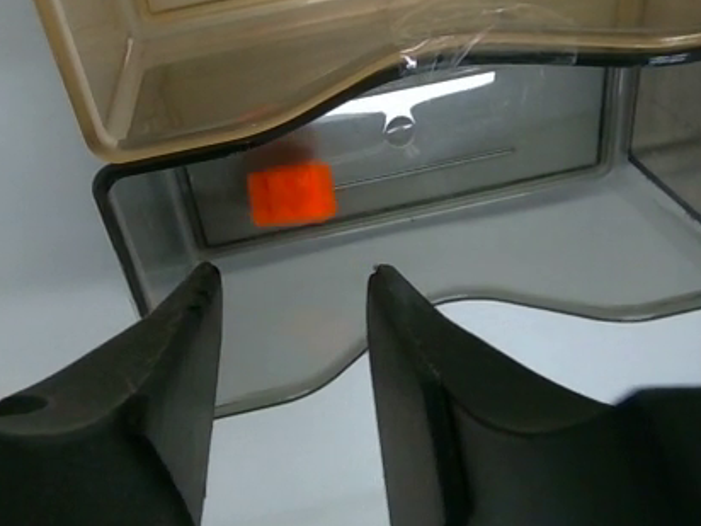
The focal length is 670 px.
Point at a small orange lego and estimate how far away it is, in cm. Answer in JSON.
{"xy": [288, 196], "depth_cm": 21.1}
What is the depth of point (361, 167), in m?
0.220
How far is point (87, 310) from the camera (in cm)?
23.3
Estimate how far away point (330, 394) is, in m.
0.273
